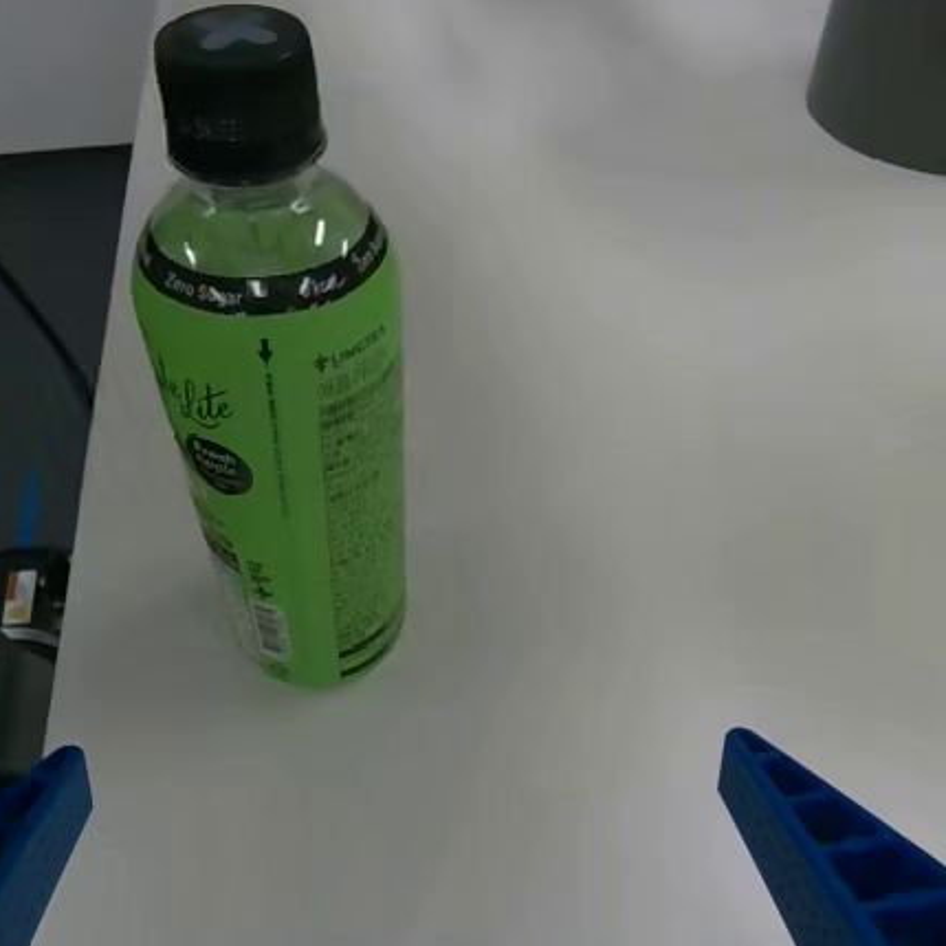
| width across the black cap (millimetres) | 29 |
